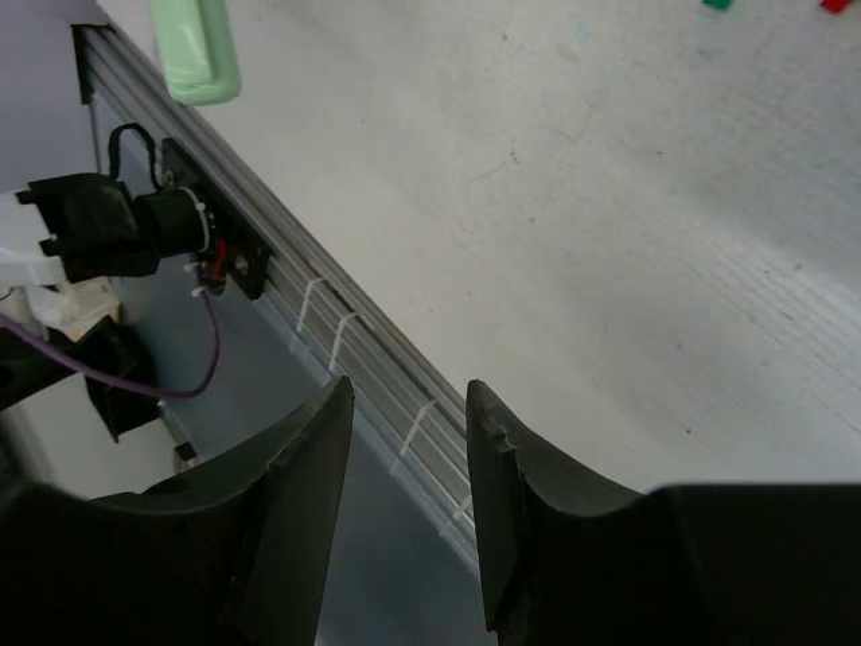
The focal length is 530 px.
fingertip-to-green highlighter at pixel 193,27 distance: 12.4 cm
